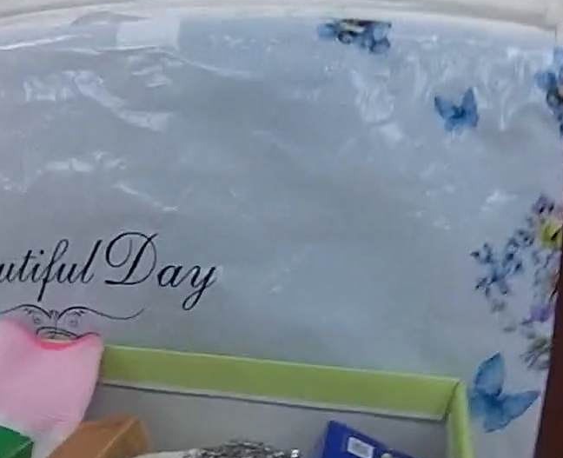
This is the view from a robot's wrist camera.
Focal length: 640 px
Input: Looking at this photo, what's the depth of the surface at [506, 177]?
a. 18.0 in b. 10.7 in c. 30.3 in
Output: b
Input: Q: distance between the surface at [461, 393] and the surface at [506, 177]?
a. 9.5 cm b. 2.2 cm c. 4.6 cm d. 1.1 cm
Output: a
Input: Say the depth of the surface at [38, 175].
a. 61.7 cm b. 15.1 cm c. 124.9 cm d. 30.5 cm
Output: d
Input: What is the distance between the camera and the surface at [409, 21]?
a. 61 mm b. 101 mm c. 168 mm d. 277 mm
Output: d
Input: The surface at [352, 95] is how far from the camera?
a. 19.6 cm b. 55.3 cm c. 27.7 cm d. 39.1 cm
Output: c
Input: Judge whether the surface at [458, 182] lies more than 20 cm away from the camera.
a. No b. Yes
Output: b
